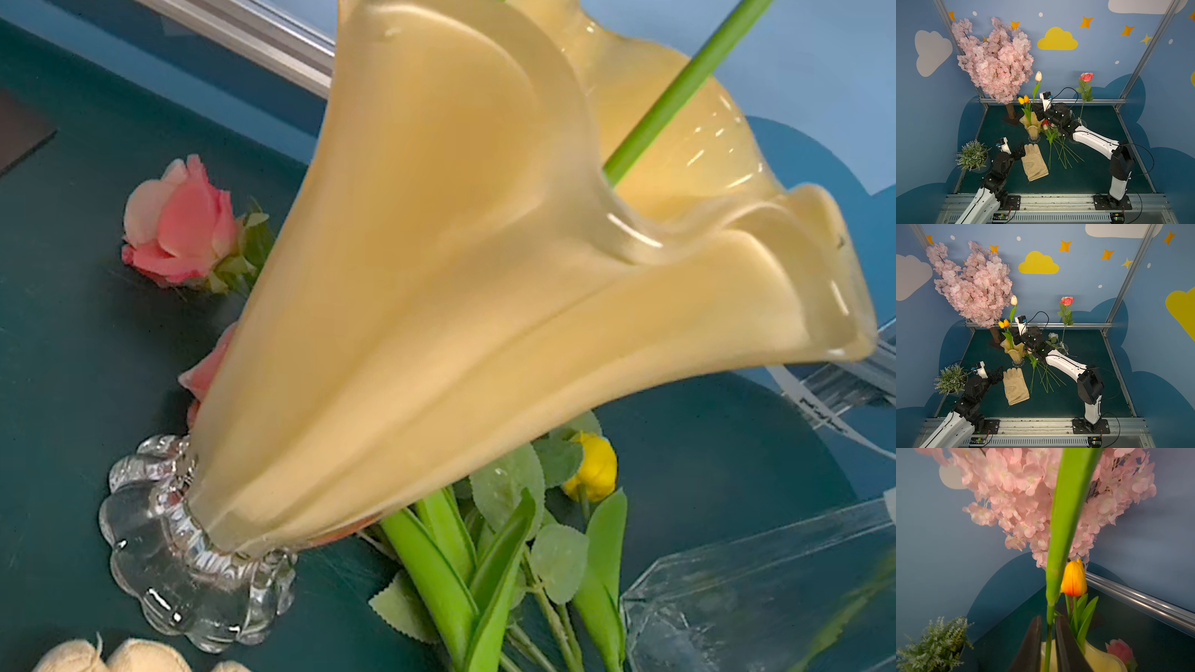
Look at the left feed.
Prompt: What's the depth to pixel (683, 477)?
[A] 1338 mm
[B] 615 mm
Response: B

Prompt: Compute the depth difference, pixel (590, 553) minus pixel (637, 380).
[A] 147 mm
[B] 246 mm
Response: B

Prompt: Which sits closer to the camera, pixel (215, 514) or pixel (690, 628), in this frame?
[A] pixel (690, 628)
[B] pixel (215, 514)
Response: B

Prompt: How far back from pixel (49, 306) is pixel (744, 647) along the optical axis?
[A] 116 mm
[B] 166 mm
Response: A

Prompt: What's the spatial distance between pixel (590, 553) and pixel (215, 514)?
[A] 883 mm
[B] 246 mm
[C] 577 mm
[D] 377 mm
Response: B

